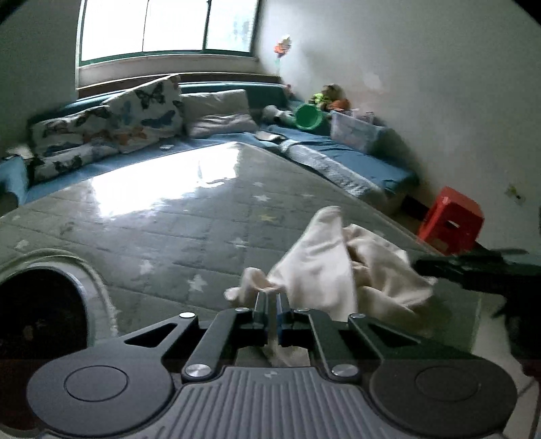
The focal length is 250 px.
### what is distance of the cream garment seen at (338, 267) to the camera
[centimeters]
24.3 centimeters

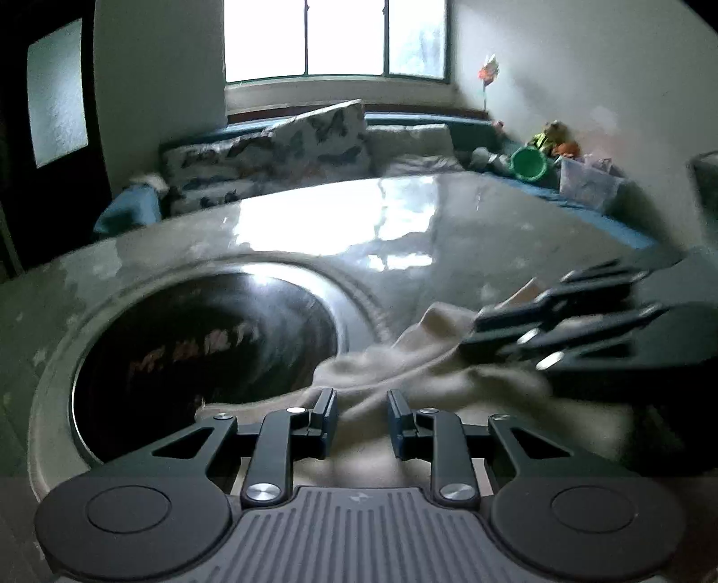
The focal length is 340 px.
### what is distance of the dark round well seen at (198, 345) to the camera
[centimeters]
24.7 centimeters

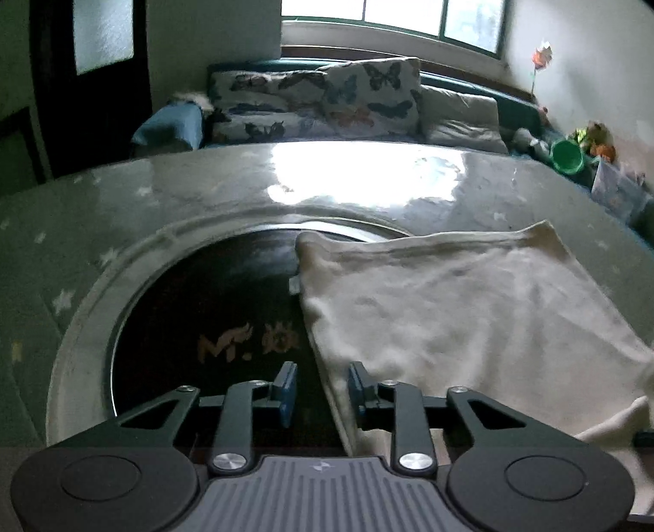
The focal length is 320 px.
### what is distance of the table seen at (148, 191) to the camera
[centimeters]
32.3 centimeters

